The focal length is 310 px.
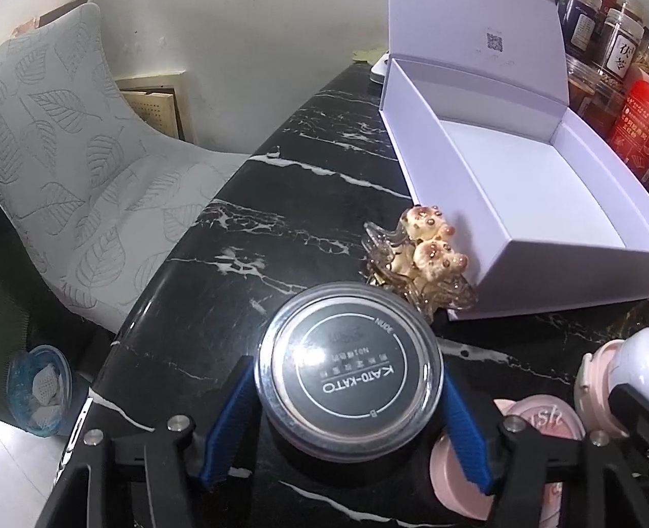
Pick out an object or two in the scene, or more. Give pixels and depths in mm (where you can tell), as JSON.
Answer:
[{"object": "black marble table", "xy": [276, 235], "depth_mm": 173}, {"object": "round powder jar", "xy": [350, 367], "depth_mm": 99}, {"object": "golden bear hair clip", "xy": [424, 255], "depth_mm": 120}, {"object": "leaf-patterned chair", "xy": [67, 153]}]

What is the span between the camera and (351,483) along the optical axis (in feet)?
0.33

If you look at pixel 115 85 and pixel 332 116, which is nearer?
pixel 332 116

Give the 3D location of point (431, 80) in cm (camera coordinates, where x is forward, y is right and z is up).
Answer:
(24.4, 9.6, 17.2)

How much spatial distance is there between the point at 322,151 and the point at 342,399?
0.18m

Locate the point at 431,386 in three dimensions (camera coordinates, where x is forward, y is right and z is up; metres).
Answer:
(0.096, 0.036, -0.041)

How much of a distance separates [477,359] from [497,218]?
69 millimetres

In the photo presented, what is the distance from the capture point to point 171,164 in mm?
646

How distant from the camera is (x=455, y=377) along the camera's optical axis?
0.312 ft

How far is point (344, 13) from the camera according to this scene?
1.368 feet

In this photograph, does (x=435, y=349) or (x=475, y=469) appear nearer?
(x=475, y=469)

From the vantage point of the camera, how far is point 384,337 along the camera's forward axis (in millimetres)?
105

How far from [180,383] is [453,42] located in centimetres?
33.6

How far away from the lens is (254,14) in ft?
1.50

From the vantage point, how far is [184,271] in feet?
0.51

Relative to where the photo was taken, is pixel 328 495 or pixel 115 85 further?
pixel 115 85

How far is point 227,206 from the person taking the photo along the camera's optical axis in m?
0.19

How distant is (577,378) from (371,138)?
226 millimetres
